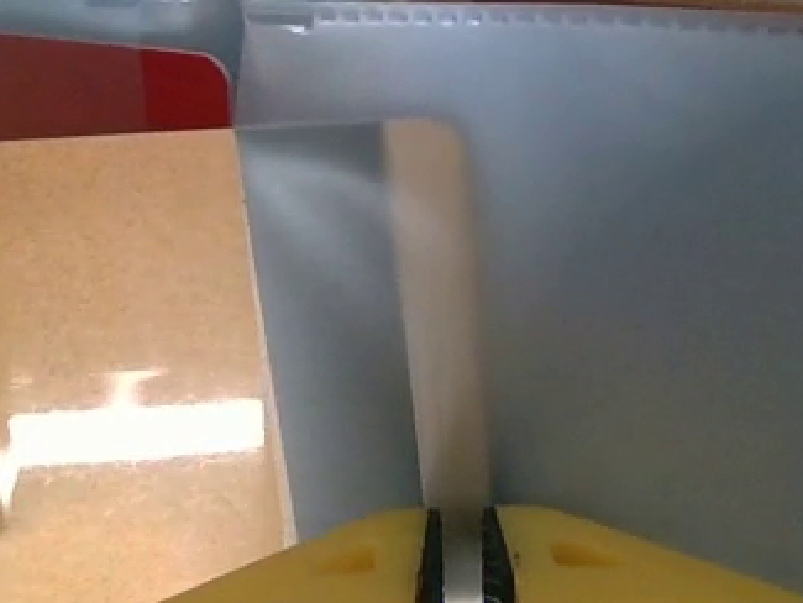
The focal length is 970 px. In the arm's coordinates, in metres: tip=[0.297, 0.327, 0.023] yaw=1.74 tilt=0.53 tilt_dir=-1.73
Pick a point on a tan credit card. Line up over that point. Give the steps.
Tan credit card: pixel (100, 357)
Going straight down, the gripper lands at: (465, 548)
Error right in the picture ≈ -0.031 m
Error up in the picture ≈ 0.020 m
Picture right, in the arm's axes = (cos(yaw), sin(yaw)) = (cos(1.74), sin(1.74)) = (-0.168, 0.986)
Picture up, in the arm's axes = (-sin(yaw), cos(yaw)) = (-0.986, -0.168)
Move = error right × picture right + error up × picture up = -0.031 × (-0.168, 0.986) + 0.020 × (-0.986, -0.168) = (-0.015, -0.034) m
Target = tip + move = (0.297, 0.327) + (-0.015, -0.034) = (0.282, 0.293) m
Distance to move = √((-0.015)² + (-0.034)²) = 0.037 m
Lined up before the move (within 0.02 m)? 0.037 ≥ 0.02, so no
